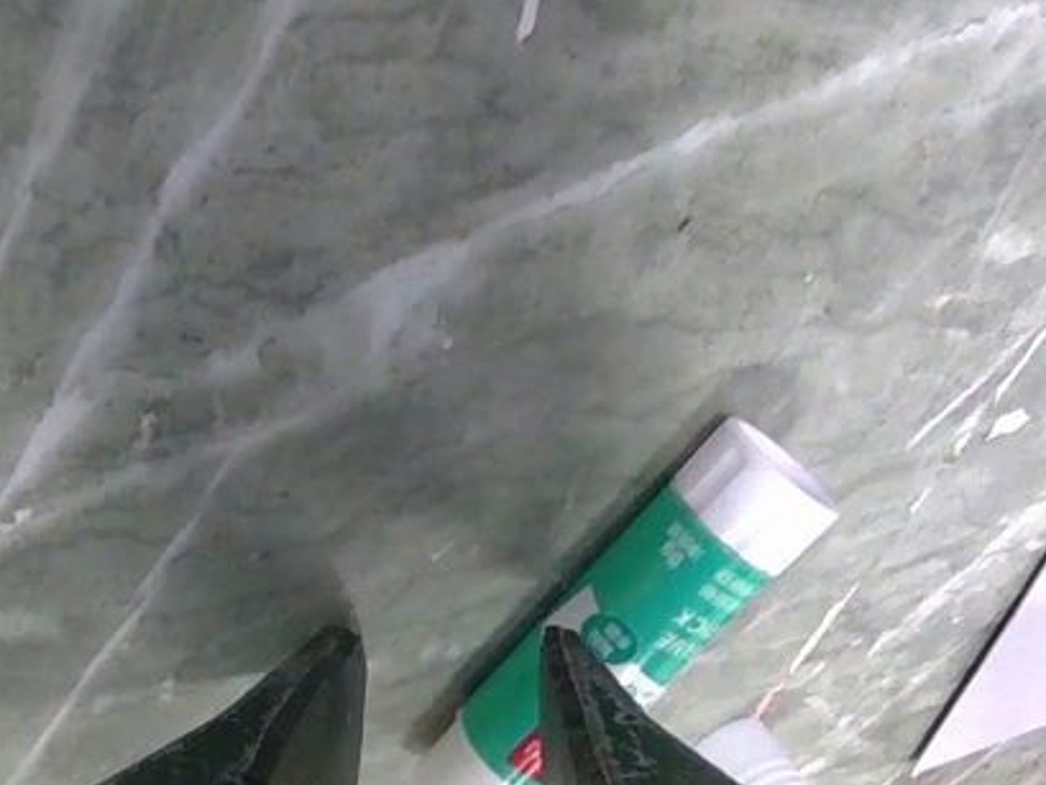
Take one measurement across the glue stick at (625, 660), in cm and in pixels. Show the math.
Actual span ≈ 2.0 cm
Endpoints: (561, 596), (660, 696)
Span in the image = sqrt((660 - 561)^2 + (696 - 596)^2) = 141 px
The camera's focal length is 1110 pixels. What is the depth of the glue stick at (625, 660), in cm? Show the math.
Distance from the camera = focal length * actual span / span in the image = 1110 * 2.0 / 141 = 15.7 cm
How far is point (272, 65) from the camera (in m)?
0.09
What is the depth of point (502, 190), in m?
0.11
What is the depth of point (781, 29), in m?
0.11
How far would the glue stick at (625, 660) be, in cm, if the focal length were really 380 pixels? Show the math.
Distance from the camera = focal length * actual span / span in the image = 380 * 2.0 / 141 = 5.4 cm
